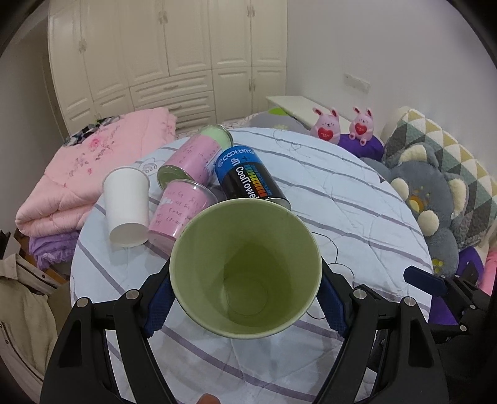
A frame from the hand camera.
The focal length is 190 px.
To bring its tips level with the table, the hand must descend 65 mm.
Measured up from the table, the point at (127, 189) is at 55 mm.
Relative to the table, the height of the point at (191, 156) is 59 mm.
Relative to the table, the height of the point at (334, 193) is 0 mm.
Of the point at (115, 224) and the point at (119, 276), the point at (115, 224) is higher.
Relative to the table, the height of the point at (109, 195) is 55 mm.
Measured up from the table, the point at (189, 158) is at 59 mm.
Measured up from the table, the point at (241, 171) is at 56 mm.
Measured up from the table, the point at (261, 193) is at 56 mm.
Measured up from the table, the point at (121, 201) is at 53 mm.
